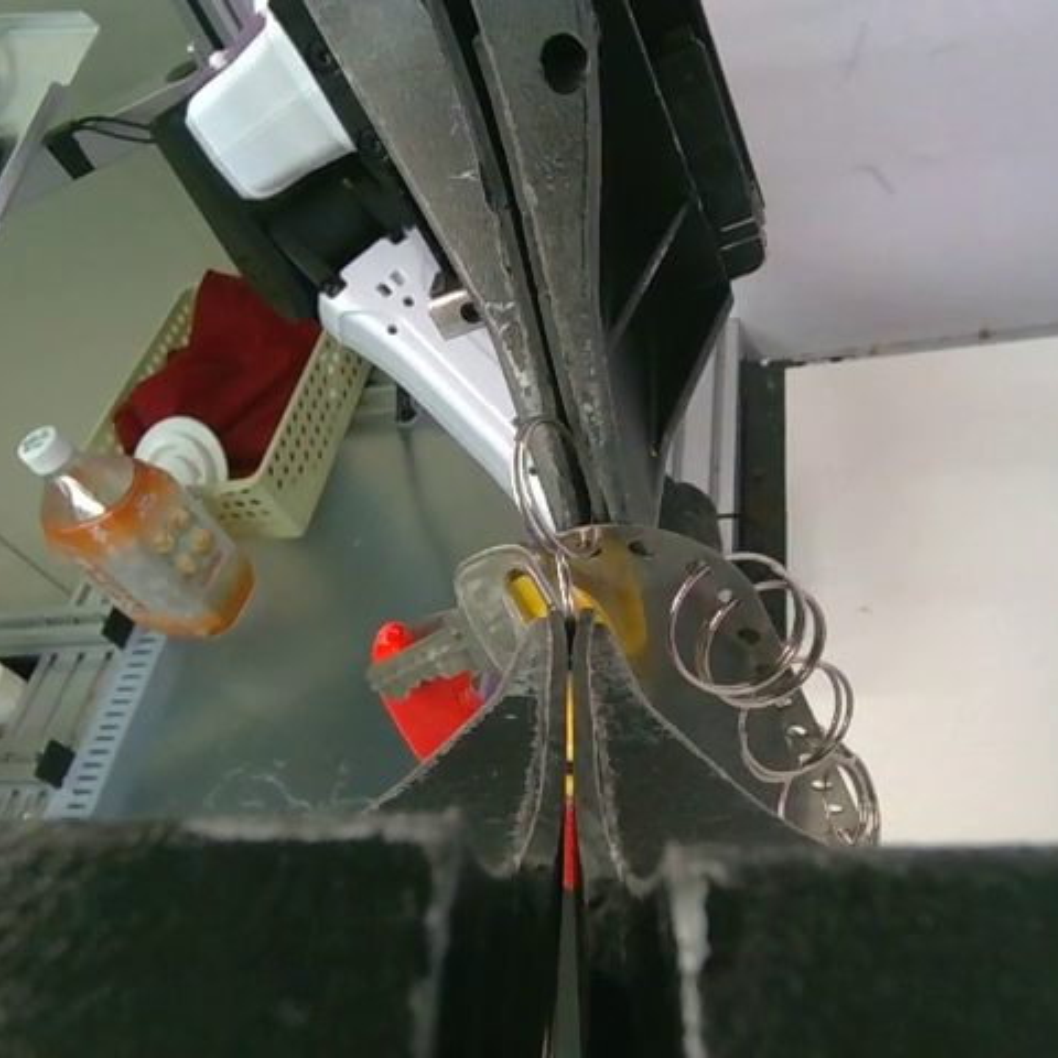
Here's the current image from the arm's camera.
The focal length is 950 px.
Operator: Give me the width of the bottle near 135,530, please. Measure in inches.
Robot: Around 3.5 inches
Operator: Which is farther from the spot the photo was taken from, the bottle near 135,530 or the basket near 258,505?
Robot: The basket
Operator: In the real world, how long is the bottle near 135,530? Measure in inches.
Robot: Around 7.9 inches
